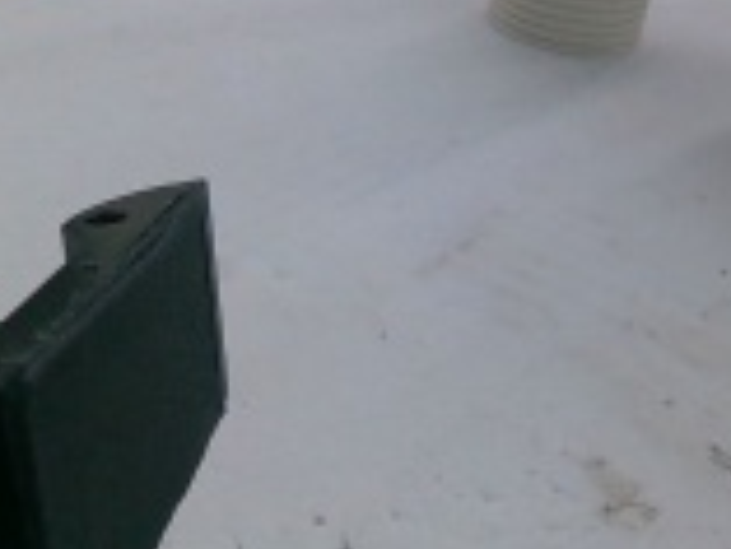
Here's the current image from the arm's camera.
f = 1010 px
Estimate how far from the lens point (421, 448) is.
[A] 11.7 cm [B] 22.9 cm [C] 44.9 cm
B

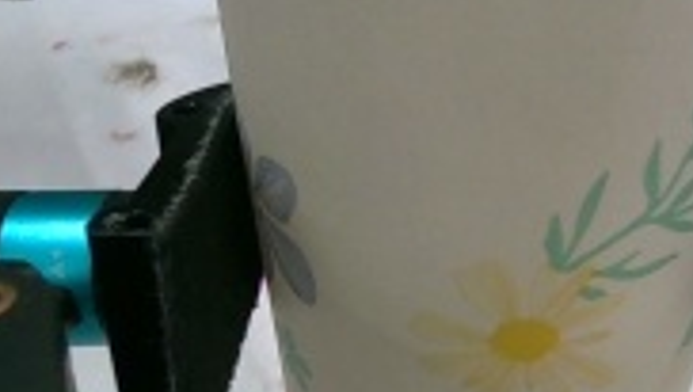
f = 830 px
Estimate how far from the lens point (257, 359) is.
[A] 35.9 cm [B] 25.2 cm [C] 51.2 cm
B

